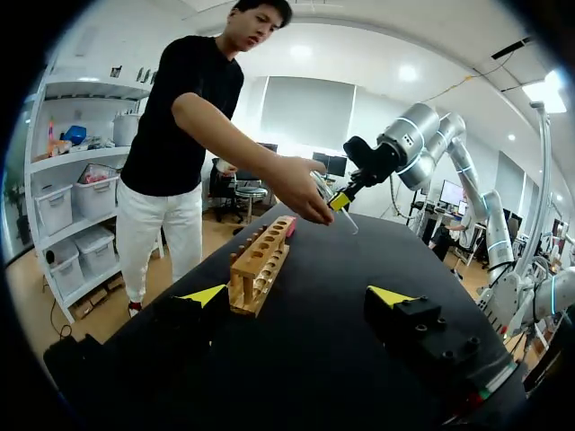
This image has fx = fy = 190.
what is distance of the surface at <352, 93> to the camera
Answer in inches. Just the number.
91.9
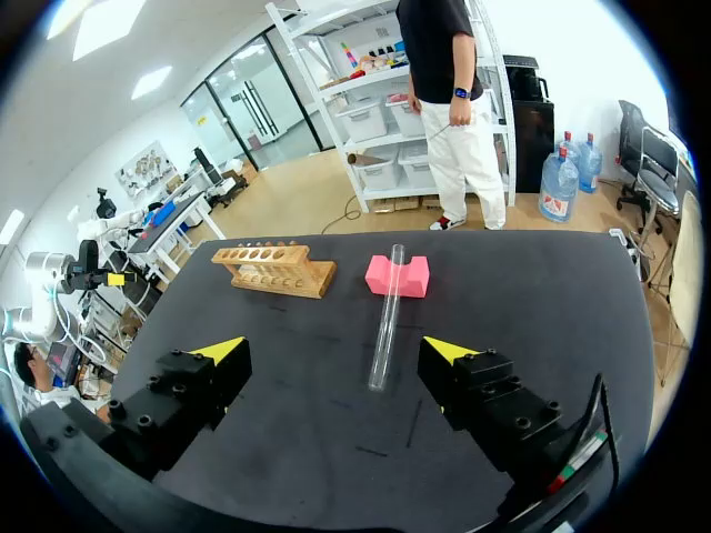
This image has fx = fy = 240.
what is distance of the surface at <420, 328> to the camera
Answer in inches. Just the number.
10.8
